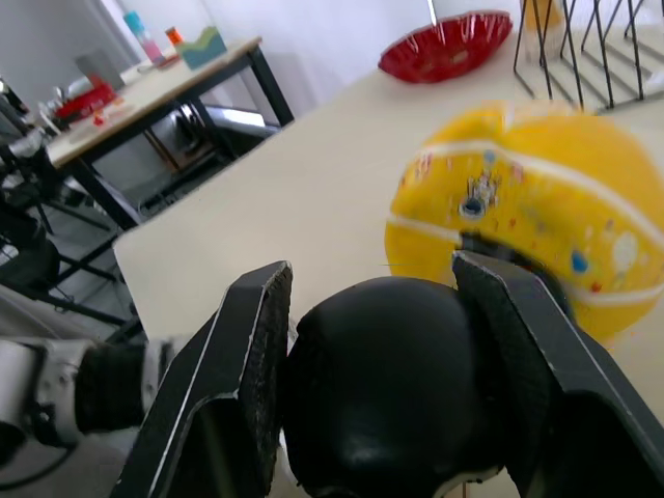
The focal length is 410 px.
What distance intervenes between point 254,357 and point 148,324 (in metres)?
0.527

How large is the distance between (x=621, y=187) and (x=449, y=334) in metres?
0.192

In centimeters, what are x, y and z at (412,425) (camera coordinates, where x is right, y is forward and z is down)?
(1.3, 6.3, 2.8)

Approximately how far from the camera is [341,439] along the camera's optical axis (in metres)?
0.064

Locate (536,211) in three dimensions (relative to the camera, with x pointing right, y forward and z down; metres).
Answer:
(0.116, 0.230, -0.019)

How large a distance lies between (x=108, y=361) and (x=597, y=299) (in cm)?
32.0

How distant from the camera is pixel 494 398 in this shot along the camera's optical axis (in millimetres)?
67

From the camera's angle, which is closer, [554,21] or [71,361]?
[71,361]

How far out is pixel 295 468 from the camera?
7.1 cm

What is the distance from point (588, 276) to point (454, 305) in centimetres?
17.3

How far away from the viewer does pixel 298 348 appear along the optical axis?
8.2 cm

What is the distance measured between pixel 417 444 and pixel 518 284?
1.25 inches

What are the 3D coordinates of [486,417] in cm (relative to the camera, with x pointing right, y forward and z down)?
(2.5, 6.5, 2.8)

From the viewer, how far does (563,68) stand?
56.3 cm

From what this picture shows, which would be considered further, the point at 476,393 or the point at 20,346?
the point at 20,346

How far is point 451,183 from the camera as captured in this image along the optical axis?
26.7 cm

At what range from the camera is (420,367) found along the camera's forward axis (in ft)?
0.223

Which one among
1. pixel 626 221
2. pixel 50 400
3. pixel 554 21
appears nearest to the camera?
pixel 626 221

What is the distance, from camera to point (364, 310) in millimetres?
79

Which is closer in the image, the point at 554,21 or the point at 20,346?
the point at 20,346

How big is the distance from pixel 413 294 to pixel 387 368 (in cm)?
1.8

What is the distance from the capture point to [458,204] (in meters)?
0.269

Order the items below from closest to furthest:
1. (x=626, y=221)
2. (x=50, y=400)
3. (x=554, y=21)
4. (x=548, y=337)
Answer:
1. (x=548, y=337)
2. (x=626, y=221)
3. (x=50, y=400)
4. (x=554, y=21)
